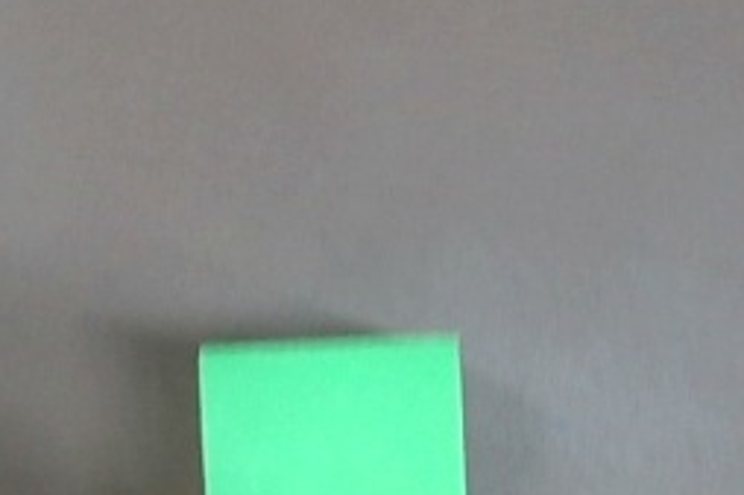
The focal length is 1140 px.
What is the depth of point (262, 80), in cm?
32.2
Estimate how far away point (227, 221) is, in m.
0.32
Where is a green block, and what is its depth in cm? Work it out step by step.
Position in the image: (332, 452)
Opposite edges: (206, 481), (464, 469)
Apparent size = √((464 - 206)² + (481 - 469)²) = 258 px
True size ≈ 5.9 cm
Distance = focal length · true size / apparent size = 1140 · 5.9 / 258 = 26.1 cm
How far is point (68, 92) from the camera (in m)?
0.32
